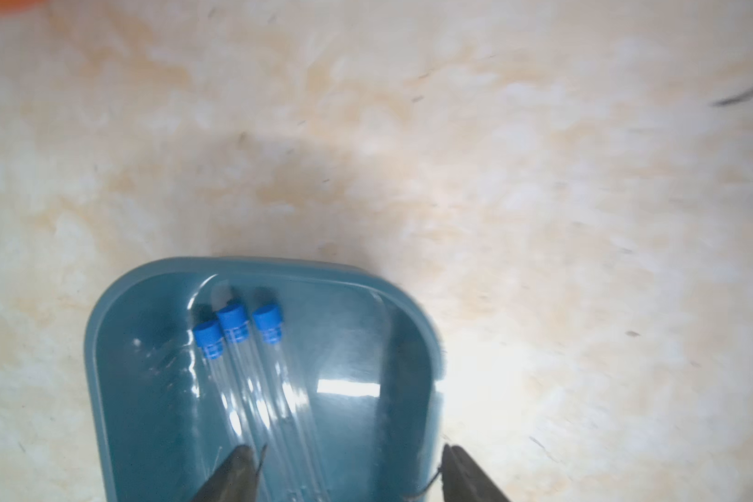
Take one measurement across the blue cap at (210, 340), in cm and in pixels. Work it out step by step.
True size: about 2.3 cm
Edges: (203, 322), (216, 357)
Size in the image = sqrt((216 - 203)^2 + (357 - 322)^2) = 37 px
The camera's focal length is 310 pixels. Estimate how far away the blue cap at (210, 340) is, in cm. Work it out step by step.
Distance = focal length * true size / size in the image = 310 * 2.3 / 37 = 19.3 cm
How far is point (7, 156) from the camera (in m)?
0.17
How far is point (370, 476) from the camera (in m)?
0.23
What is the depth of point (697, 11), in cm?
15.9
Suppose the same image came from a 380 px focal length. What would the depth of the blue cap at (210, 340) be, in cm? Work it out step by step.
Distance = focal length * true size / size in the image = 380 * 2.3 / 37 = 23.6 cm
